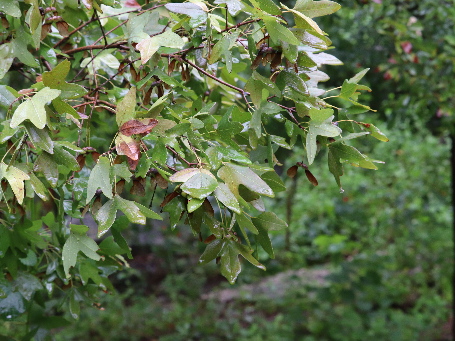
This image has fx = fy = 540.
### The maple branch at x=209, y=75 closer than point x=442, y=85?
Yes

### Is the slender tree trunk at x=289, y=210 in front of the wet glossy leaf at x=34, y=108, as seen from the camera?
No

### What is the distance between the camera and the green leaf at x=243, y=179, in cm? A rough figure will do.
Estimated at 50 cm.

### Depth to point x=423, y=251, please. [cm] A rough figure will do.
The depth is 246 cm.

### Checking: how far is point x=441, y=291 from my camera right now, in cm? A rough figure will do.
Approximately 238 cm.

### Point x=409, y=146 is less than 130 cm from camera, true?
No

